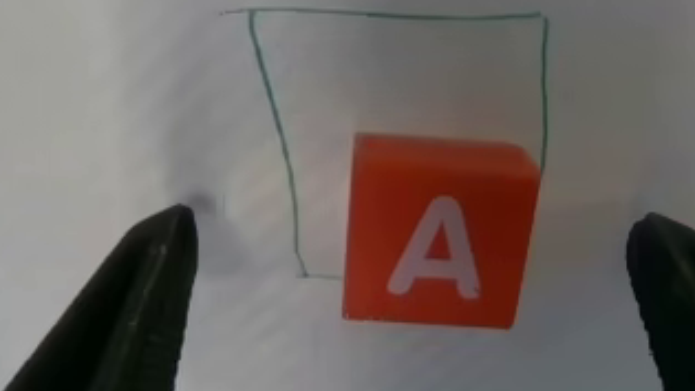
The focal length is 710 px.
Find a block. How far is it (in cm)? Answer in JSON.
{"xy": [444, 193], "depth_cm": 11.2}
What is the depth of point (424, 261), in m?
0.117
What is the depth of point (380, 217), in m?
0.114
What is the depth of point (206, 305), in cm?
13.9
